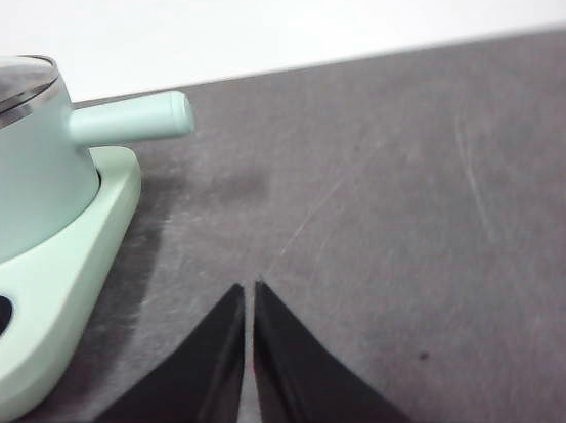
Once the photo is flipped left to right, which side of the frame holds the side handle, left or right? Right
Swinging the camera left or right would put the side handle closer to the centre of view. Which is it? Left
